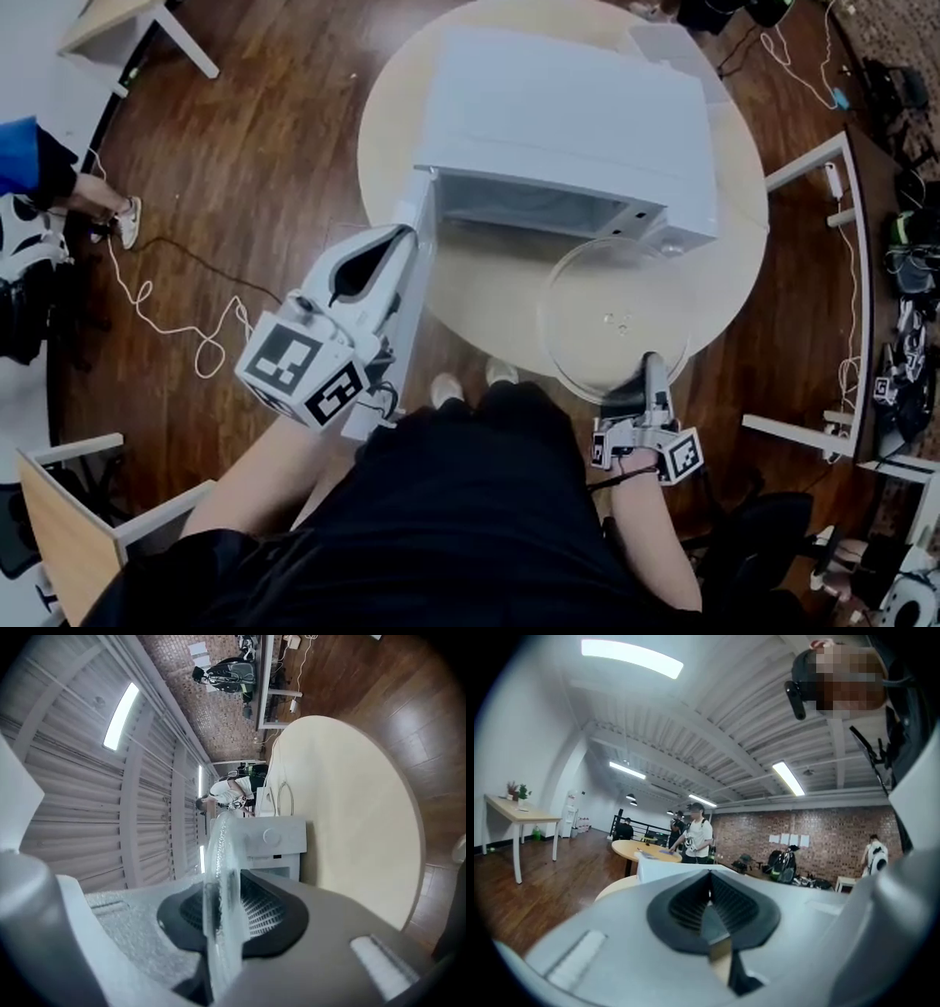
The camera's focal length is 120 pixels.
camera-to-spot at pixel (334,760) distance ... 14 centimetres
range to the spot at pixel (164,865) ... 248 centimetres
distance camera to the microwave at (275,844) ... 24 centimetres
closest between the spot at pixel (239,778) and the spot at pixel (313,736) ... the spot at pixel (313,736)
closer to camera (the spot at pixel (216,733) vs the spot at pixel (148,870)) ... the spot at pixel (148,870)
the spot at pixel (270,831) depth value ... 24 centimetres
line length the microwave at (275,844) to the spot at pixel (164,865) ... 299 centimetres
